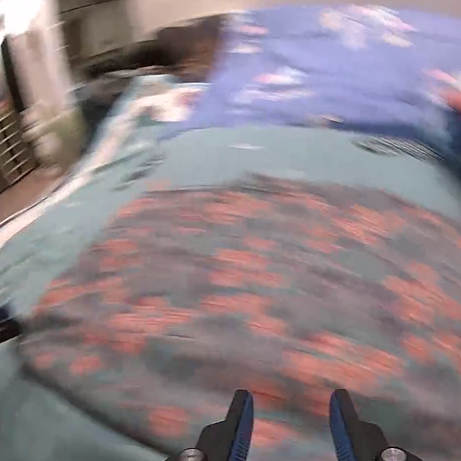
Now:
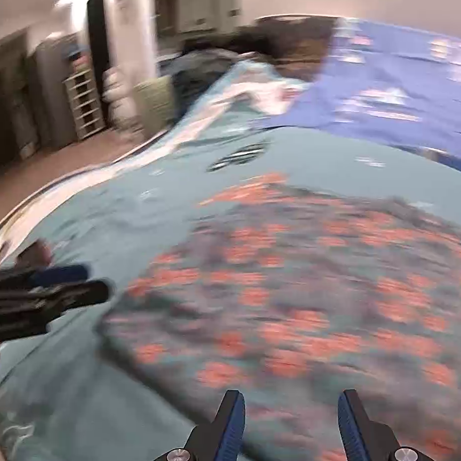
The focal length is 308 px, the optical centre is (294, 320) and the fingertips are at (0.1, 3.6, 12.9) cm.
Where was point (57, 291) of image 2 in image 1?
out of view
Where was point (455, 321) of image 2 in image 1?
[293, 273]
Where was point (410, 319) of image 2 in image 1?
[243, 282]
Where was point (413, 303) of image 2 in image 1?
[250, 266]
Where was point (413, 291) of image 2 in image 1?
[253, 256]
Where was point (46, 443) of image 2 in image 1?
out of view
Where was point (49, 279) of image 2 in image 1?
out of view
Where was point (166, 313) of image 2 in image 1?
[56, 326]
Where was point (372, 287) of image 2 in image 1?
[212, 261]
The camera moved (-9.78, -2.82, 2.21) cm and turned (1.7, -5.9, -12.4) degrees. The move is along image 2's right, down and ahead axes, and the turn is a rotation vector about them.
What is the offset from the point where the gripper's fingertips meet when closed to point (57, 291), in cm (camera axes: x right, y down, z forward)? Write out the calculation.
Same point in image 1: out of view, so can't triangulate
Depth by eye: about 16.2 cm
Right of the camera: about -16.0 cm
Down from the camera: about -2.0 cm
Offset = (right, down, depth) - fingertips = (-16.0, -2.0, 16.2) - (0.1, 3.6, 12.9) = (-16.1, -5.6, 3.3) cm
Between the fingers? no
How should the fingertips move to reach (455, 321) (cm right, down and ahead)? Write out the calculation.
Same point in image 1: (293, 273)
Lens distortion: too large to triangulate
Depth by eye: about 22.7 cm
Right of the camera: about 13.1 cm
Down from the camera: about 0.0 cm
Offset = (right, down, depth) - fingertips = (13.1, 0.0, 22.7) - (0.1, 3.6, 12.9) = (13.0, -3.6, 9.8) cm
Between the fingers? no
